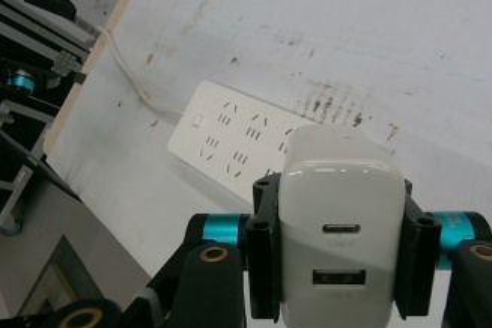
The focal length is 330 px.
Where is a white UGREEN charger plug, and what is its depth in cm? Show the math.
Location: (342, 190)
Edge pixels: (282, 231), (399, 231)
Size in pixels = 399 − 282 = 117 px
True size ≈ 2.9 cm
Depth = focal length × true size ÷ size in pixels = 330 × 2.9 ÷ 117 = 8.2 cm
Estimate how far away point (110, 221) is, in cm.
41.3
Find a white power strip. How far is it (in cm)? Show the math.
Location: (229, 139)
Edge pixels: (210, 176), (256, 101)
Size in pixels = √((256 − 210)² + (176 − 101)²) = 88 px
True size ≈ 8.4 cm
Depth = focal length × true size ÷ size in pixels = 330 × 8.4 ÷ 88 = 31.5 cm
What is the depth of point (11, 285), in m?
1.798
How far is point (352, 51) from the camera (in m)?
0.303
